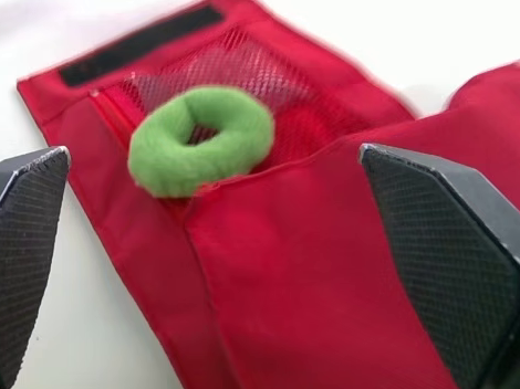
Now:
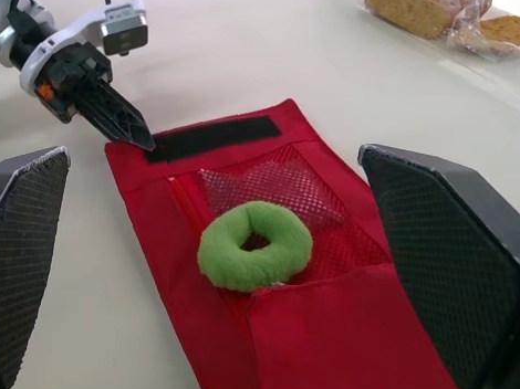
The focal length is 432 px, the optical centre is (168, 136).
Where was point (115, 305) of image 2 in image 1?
hidden
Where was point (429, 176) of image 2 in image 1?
on the gripper
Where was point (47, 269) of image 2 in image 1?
on the gripper
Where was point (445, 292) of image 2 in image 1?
on the gripper
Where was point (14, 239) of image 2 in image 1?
on the gripper
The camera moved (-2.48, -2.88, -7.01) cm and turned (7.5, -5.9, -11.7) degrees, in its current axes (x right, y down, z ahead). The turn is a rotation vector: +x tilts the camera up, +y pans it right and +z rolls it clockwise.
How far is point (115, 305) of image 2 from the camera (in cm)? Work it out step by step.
Match in image 1: hidden, so can't triangulate
Estimated depth ≈ 26.9 cm
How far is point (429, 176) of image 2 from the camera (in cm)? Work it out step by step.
Match in image 1: it moves with the camera, so can't triangulate
Estimated depth ≈ 7.5 cm
